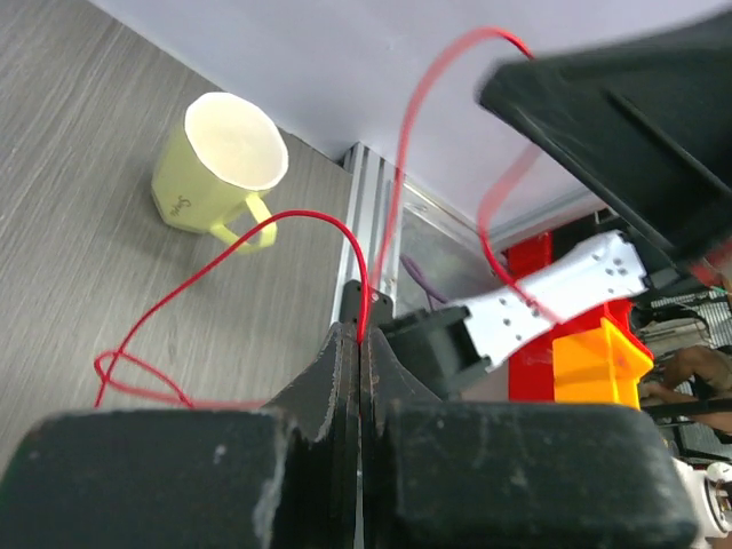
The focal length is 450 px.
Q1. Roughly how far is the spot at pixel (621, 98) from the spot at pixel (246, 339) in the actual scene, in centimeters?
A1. 35 centimeters

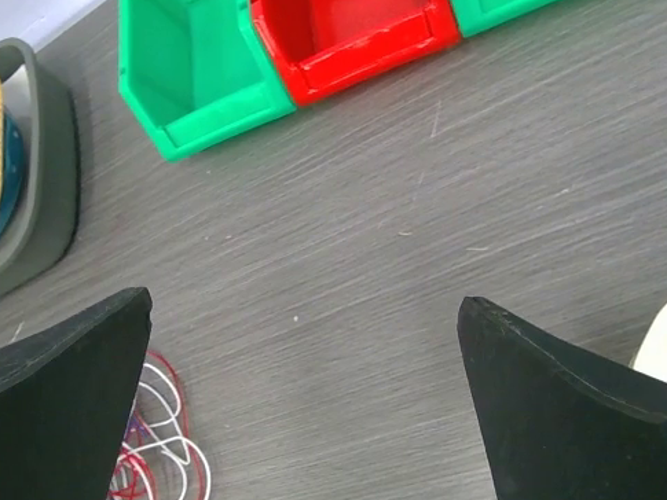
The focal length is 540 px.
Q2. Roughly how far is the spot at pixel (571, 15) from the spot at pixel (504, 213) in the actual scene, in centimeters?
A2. 13 centimeters

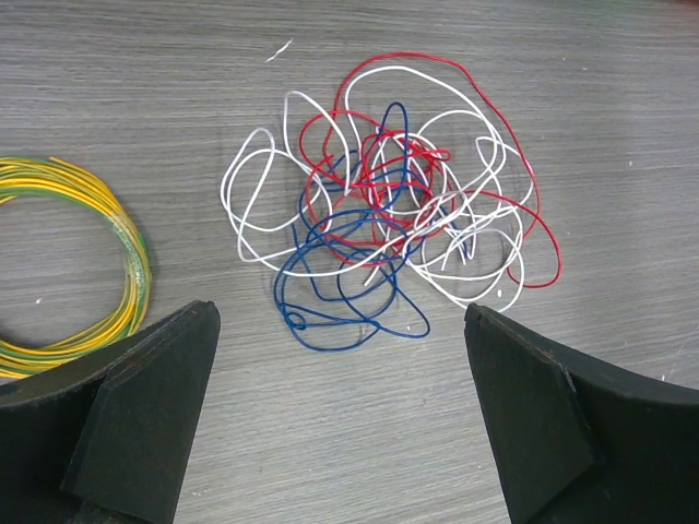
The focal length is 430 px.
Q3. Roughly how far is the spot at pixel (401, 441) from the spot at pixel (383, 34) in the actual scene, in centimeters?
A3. 30 centimeters

